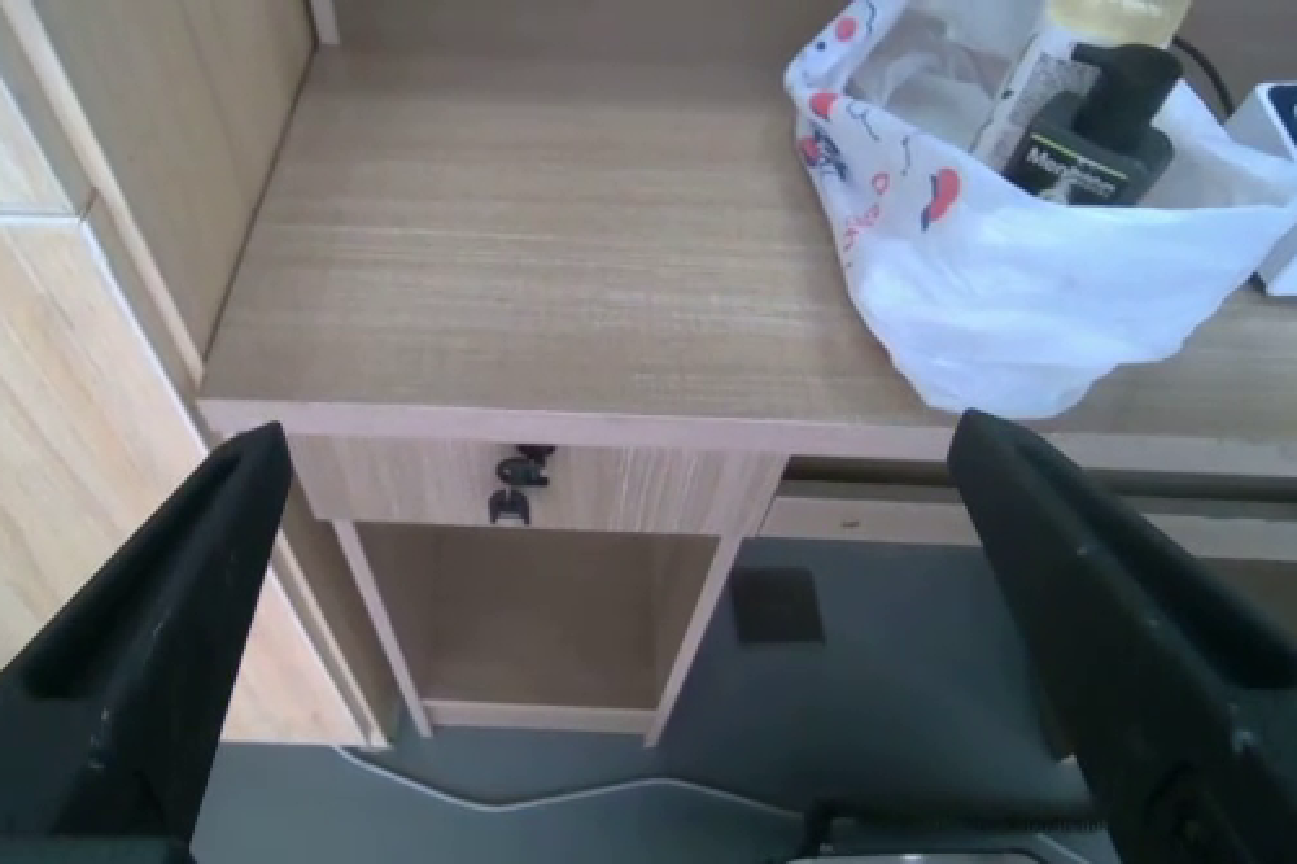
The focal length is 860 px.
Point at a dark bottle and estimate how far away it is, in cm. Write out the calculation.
Location: (1093, 154)
Edges: (1056, 97), (1169, 165)
Apparent size = √((1169 - 1056)² + (165 - 97)²) = 132 px
True size ≈ 6.1 cm
Distance = focal length · true size / apparent size = 860 · 6.1 / 132 = 39.7 cm
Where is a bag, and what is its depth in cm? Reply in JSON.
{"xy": [1018, 289], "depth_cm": 36.5}
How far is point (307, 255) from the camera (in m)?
0.483
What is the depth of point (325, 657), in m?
0.751
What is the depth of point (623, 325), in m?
0.457
